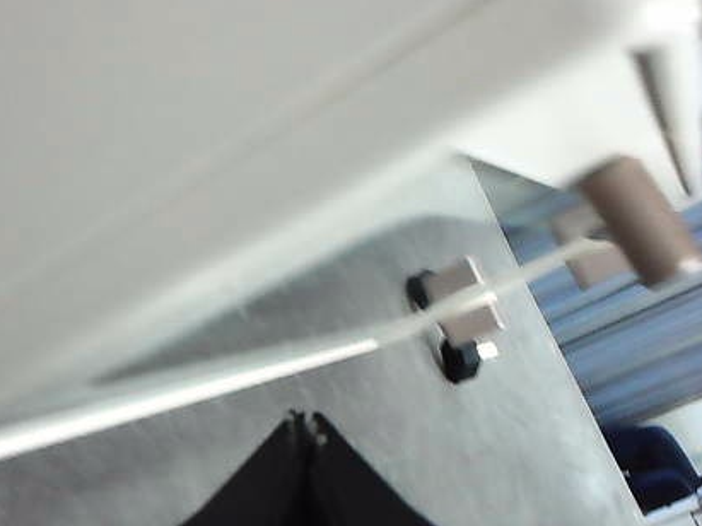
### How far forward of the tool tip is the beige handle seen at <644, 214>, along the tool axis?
Estimated 0.056 meters.

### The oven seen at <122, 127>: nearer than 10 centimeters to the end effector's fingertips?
Yes.

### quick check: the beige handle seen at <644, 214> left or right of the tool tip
right

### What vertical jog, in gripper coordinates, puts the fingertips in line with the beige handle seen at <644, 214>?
You'd move 0.026 meters up.

